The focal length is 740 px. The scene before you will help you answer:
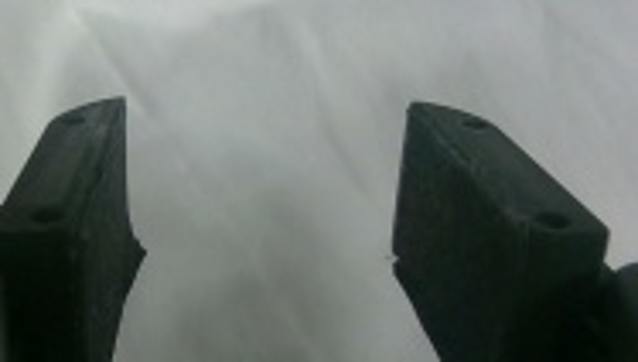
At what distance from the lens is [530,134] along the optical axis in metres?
0.17

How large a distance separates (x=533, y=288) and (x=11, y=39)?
0.491 feet

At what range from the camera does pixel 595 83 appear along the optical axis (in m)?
0.18

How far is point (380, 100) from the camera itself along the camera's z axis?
0.17 meters

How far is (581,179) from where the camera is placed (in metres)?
0.17

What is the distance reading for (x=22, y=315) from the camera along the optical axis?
72 millimetres

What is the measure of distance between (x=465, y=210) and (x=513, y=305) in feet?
0.04

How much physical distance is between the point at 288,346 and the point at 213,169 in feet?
0.14

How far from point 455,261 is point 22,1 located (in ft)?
0.47

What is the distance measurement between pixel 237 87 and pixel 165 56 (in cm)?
2.0

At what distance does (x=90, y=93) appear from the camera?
0.17 metres

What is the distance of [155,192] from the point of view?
0.538 feet

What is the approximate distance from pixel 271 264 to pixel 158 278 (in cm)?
2.4

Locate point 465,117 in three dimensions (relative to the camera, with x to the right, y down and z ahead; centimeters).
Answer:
(2.0, -0.9, 10.7)

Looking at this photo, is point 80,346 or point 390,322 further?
point 390,322

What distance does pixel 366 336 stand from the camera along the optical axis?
155 mm

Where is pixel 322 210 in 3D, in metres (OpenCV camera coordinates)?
(0.000, 0.006, 0.165)

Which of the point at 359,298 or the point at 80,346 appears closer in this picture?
the point at 80,346

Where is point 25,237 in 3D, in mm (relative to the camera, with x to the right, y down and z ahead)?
(-29, 6, 70)

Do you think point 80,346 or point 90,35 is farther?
point 90,35

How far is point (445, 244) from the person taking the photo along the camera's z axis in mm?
94
